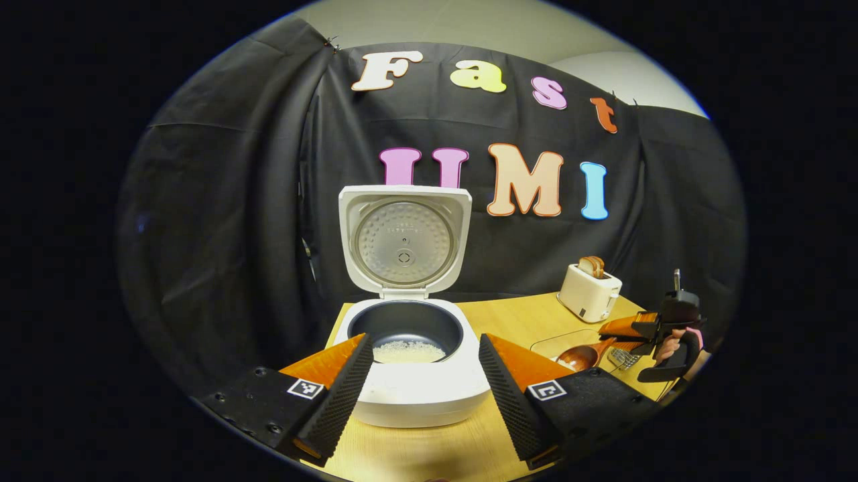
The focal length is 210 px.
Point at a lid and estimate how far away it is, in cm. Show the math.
Position in the image: (403, 221)
Edges: (342, 241), (466, 241)
Size in the image = 466 - 342 = 124 px
Real size ≈ 22.8 cm
Distance = focal length * real size / size in the image = 210 * 22.8 / 124 = 38.6 cm
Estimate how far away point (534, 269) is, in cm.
80.7
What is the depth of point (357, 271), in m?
0.396
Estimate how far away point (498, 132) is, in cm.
63.5
